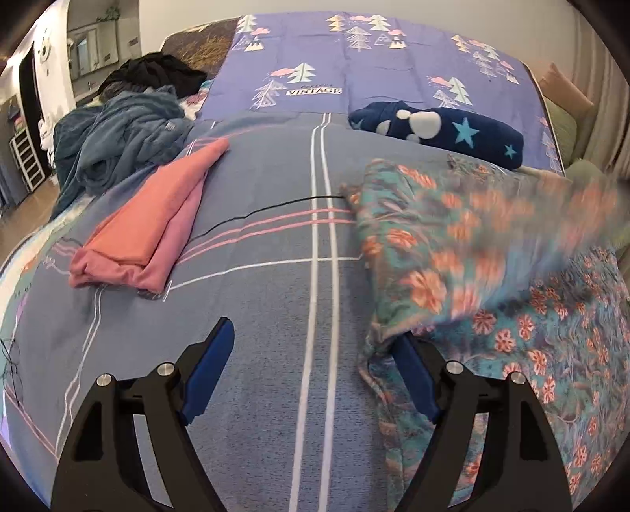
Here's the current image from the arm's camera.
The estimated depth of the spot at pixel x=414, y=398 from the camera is 74 mm.
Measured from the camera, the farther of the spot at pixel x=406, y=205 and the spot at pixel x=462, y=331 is the spot at pixel x=406, y=205.
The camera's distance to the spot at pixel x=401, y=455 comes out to 79 mm.
